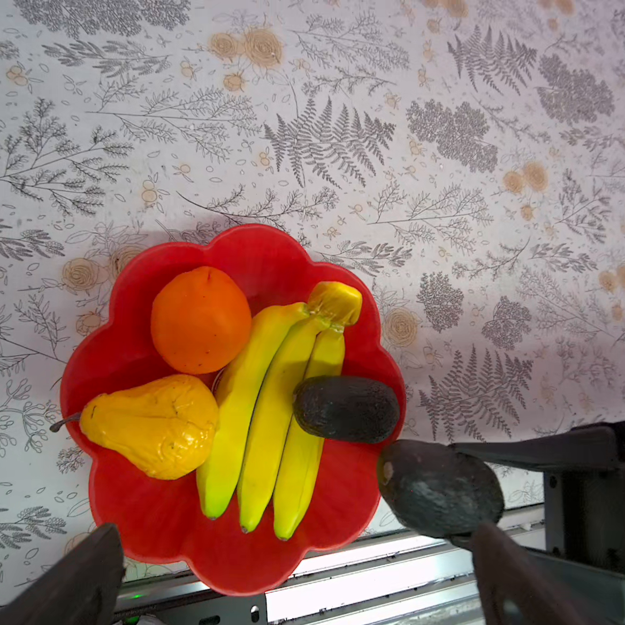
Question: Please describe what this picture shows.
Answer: The picture shows a scalloped red bowl holding assorted fruit on a surface with a botanical pattern, with dark gripper parts and a dark, avocado-like object beside it.

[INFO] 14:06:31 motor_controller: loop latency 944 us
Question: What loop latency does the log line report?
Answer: The log line reports a loop latency of 944 us.

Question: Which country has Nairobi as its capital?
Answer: Nairobi is the capital of Kenya.

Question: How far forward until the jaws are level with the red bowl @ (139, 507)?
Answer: 107 millimeters

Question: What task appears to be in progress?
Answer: Moving fruit with a gripper.

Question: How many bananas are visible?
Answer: There are three bananas.

